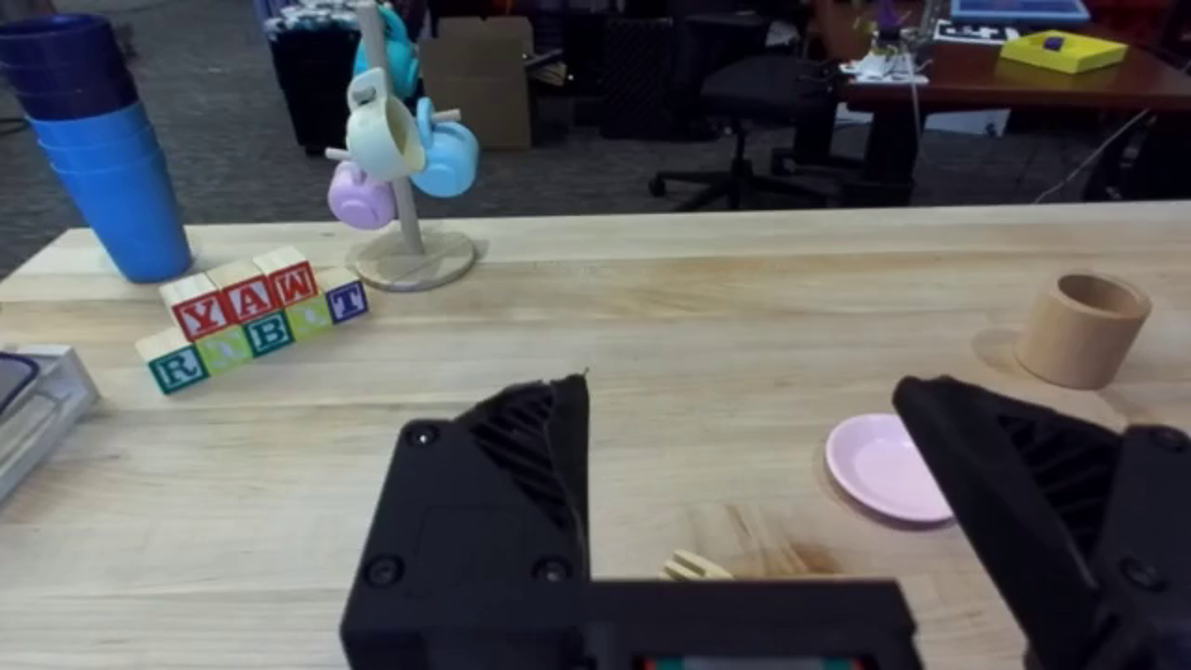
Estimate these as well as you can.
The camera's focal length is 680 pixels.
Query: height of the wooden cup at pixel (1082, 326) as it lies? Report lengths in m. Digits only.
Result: 0.057
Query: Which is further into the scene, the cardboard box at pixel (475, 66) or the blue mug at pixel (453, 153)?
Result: cardboard box
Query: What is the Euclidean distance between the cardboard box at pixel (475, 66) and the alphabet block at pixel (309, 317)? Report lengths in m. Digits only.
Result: 2.670
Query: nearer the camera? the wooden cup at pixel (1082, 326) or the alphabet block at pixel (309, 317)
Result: wooden cup
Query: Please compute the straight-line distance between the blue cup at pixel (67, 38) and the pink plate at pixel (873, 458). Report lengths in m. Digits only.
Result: 0.587
